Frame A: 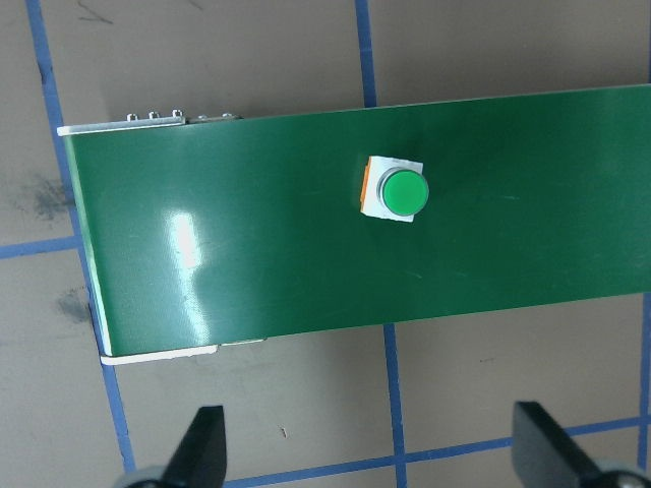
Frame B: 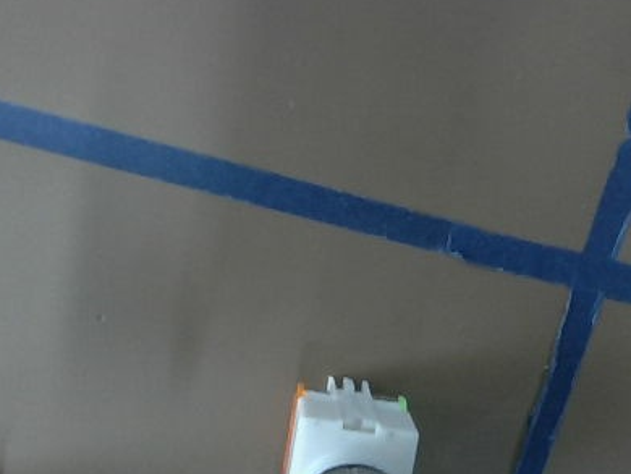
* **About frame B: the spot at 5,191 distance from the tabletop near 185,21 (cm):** 6.7
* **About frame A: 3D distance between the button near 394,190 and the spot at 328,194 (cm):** 5.7
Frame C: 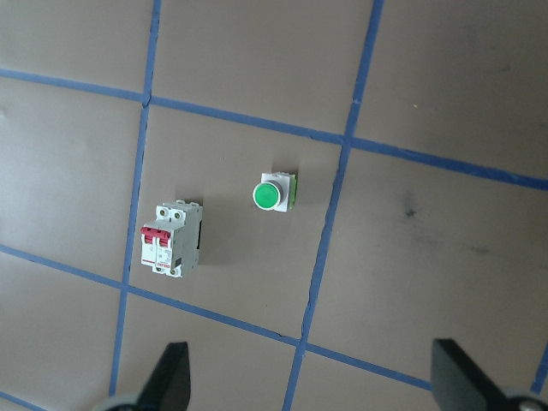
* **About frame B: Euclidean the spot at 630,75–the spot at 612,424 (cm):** 10.1
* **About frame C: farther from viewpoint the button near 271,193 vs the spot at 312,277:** spot at 312,277
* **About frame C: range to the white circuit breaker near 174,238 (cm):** 41.1
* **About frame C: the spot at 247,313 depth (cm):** 47.1
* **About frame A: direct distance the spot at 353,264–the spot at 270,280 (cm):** 5.9
